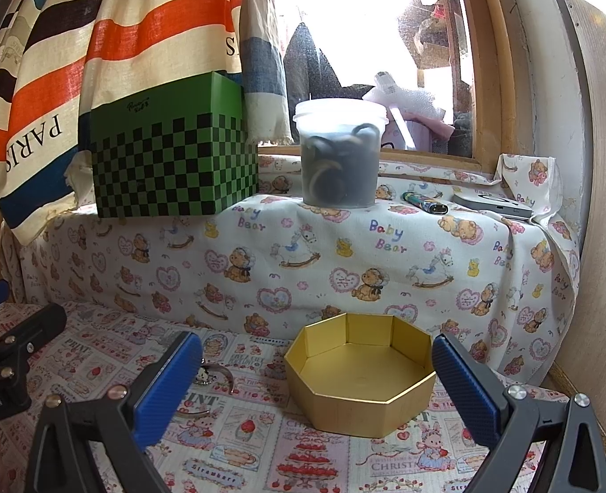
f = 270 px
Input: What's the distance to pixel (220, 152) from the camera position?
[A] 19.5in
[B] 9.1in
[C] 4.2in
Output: B
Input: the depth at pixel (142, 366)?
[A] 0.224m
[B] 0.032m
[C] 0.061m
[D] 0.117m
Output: A
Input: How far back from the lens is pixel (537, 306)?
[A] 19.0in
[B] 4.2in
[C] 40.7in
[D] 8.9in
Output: D
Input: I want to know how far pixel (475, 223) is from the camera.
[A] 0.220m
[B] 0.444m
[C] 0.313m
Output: A
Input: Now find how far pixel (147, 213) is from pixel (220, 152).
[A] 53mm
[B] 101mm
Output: B
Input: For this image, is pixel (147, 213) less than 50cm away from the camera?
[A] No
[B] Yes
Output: B
